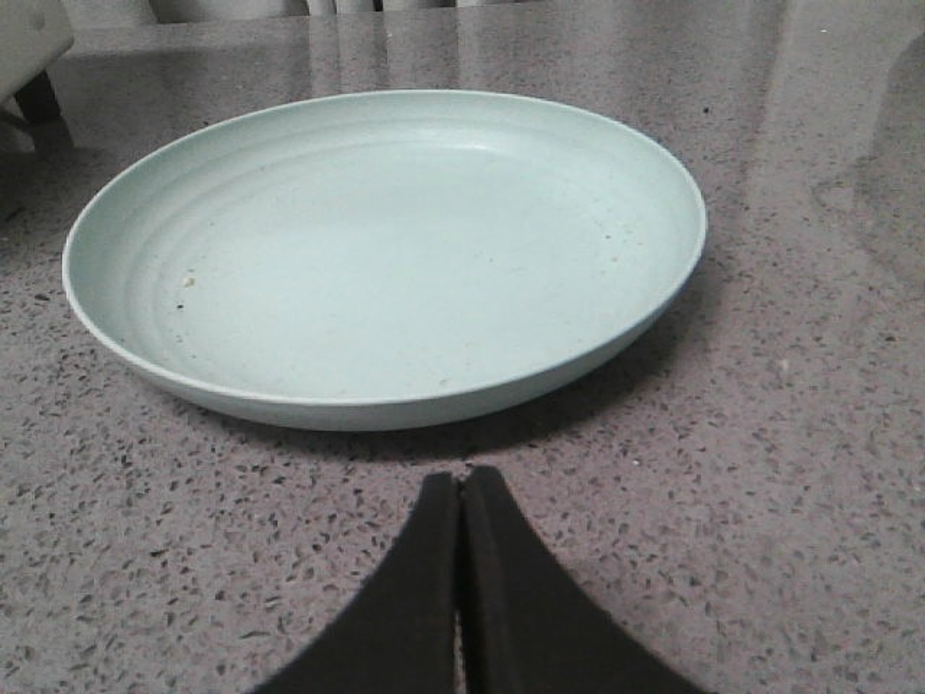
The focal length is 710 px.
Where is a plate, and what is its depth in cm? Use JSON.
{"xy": [377, 259], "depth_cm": 25.3}
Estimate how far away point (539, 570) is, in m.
0.08
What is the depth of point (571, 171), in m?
0.29
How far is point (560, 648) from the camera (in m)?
0.07
